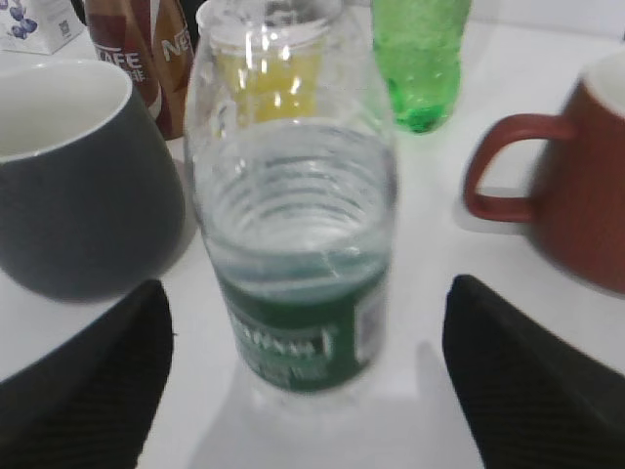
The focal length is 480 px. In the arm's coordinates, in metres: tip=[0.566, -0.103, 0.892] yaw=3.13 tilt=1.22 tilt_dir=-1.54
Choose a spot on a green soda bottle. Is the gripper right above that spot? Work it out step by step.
Green soda bottle: at (417, 33)
Going straight down, the gripper lands at: (321, 382)
Offset right in the picture ≈ 0.057 m
Offset up in the picture ≈ 0.173 m
Picture right, in the arm's axes = (cos(yaw), sin(yaw)) = (cos(3.13), sin(3.13)) = (-1.000, 0.012)
Picture up, in the arm's axes = (-sin(yaw), cos(yaw)) = (-0.012, -1.000)
Move = offset right × picture right + offset up × picture up = 0.057 × (-1.000, 0.012) + 0.173 × (-0.012, -1.000) = (-0.059, -0.172) m
Goal = tip + move = (0.566, -0.103) + (-0.059, -0.172) = (0.507, -0.275) m
Distance to move = √((-0.059)² + (-0.172)²) = 0.182 m
Lined up (within 0.02 m)? 0.182 ≥ 0.02, so no
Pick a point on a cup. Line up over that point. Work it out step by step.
Cup: at (92, 202)
Going straight down, the gripper lands at: (321, 382)
Offset right in the picture ≈ -0.080 m
Offset up in the picture ≈ 0.061 m
Picture right, in the arm's axes = (cos(yaw), sin(yaw)) = (cos(3.13), sin(3.13)) = (-1.000, 0.012)
Picture up, in the arm's axes = (-sin(yaw), cos(yaw)) = (-0.012, -1.000)
Move = offset right × picture right + offset up × picture up = -0.080 × (-1.000, 0.012) + 0.061 × (-0.012, -1.000) = (0.079, -0.062) m
Goal = tip + move = (0.566, -0.103) + (0.079, -0.062) = (0.645, -0.165) m
Distance to move = √(0.079² + (-0.062)²) = 0.100 m
Lined up before the move (within 0.02 m)? 0.100 ≥ 0.02, so no
